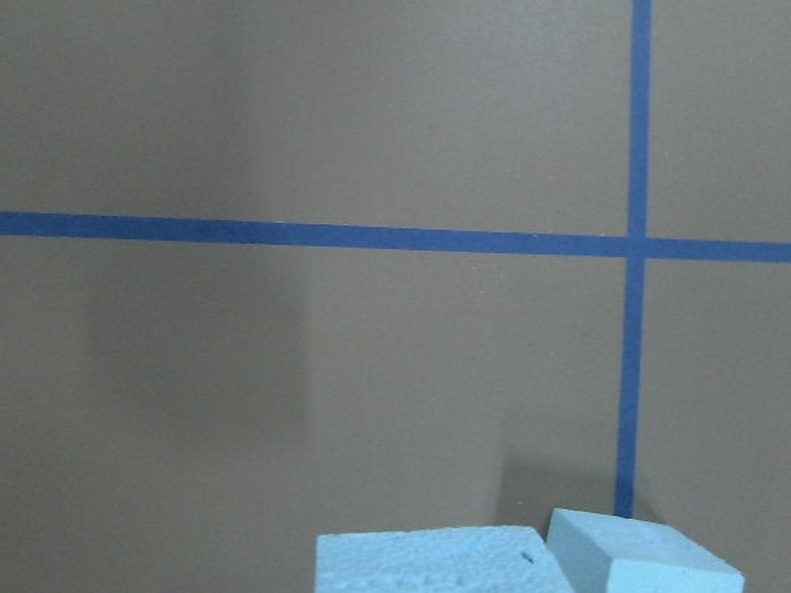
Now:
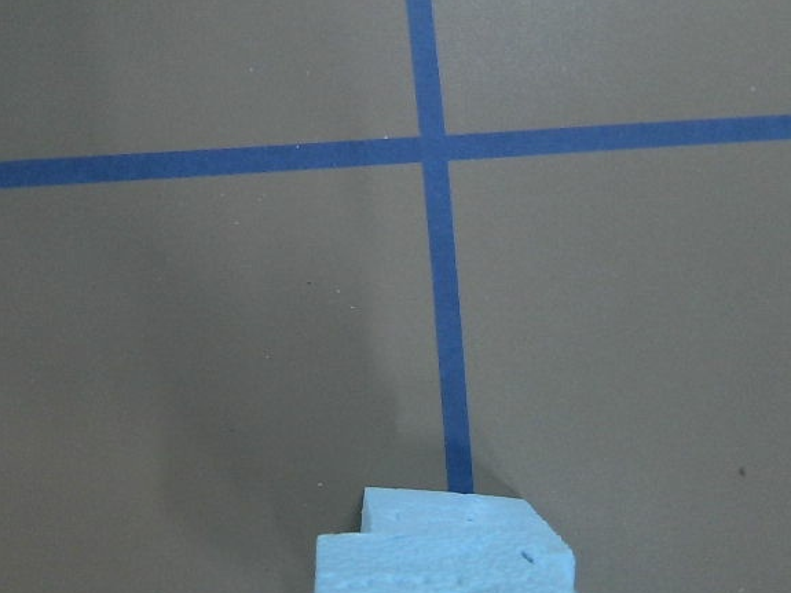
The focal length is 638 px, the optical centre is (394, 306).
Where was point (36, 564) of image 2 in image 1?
[298, 545]
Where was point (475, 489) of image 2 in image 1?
[633, 515]
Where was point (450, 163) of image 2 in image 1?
[647, 260]
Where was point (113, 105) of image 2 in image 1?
[397, 186]
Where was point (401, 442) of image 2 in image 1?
[584, 474]
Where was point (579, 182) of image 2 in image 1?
[739, 285]
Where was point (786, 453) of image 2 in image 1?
out of view
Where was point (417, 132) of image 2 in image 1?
[625, 233]
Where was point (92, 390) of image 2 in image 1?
[356, 412]
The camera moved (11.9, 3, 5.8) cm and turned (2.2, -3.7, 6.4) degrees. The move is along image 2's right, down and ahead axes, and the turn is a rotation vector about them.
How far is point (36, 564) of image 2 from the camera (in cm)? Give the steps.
Same point in image 1: (298, 545)
Lens distortion: small
With the camera's turn undone = (298, 545) rotated by (-2.2, 3.7, -6.4) degrees = (367, 579)
Parallax in x = 367 − 36 = 331 px
Pixels from centre = 367 − 394 = -27 px
Depth = (focal length × move right − pixels from centre × move ahead) ÷ parallax = (638 × 11.9 − (-27) × 5.8) ÷ 331 = (7592.2 − (-156.6)) ÷ 331 = 7748.8 ÷ 331 = 23.4 cm
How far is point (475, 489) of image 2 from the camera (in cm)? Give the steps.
Same point in image 1: (633, 515)
Lens distortion: small
With the camera's turn undone = (633, 515) rotated by (-2.2, 3.7, -6.4) degrees = (709, 517)
Parallax in x = 709 − 475 = 234 px
Pixels from centre = 709 − 394 = 315 px
Depth = (focal length × move right − pixels from centre × move ahead) ÷ parallax = (638 × 11.9 − 315 × 5.8) ÷ 234 = (7592.2 − 1827) ÷ 234 = 5765.2 ÷ 234 = 24.6 cm
